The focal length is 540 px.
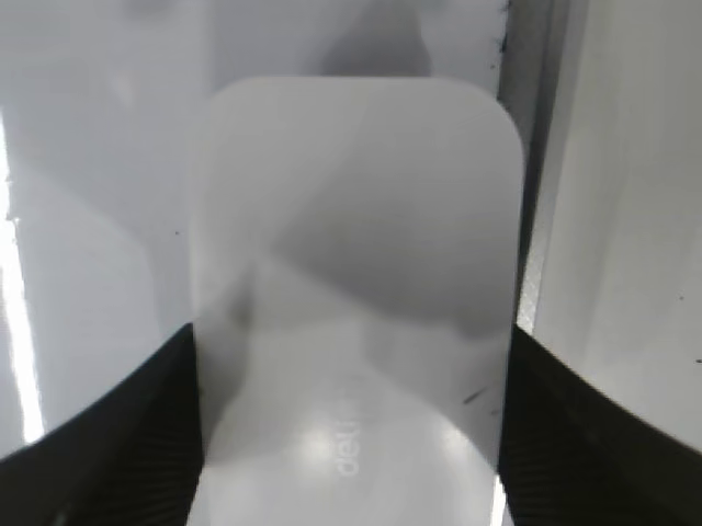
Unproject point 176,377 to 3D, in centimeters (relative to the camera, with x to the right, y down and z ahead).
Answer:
(-3.1, 2.4, 9.5)

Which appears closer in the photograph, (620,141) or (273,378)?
(273,378)

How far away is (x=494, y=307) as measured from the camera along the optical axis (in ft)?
0.33

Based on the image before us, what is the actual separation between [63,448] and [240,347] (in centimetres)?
3.5

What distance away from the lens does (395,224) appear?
0.317 feet

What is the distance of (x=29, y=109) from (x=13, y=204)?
1.01 inches

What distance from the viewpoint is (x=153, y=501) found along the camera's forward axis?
0.279ft

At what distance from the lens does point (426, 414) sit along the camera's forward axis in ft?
0.34

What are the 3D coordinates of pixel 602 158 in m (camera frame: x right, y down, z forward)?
(0.066, -0.022, 0.143)

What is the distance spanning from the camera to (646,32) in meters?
0.13

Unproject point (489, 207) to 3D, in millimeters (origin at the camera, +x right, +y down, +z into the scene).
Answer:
(24, -6, 96)

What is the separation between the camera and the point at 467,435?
104 mm

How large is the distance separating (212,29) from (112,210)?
5.3 centimetres

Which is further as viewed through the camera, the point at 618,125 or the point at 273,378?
the point at 618,125

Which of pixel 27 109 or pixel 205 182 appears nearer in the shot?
pixel 205 182

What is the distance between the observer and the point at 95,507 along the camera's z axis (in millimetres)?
68

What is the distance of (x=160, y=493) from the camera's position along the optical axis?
8.8 centimetres

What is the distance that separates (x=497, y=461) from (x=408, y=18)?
99mm

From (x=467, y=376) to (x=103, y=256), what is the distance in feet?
0.33

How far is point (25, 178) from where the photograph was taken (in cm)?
13.9

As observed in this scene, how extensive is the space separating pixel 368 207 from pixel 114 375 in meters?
0.10
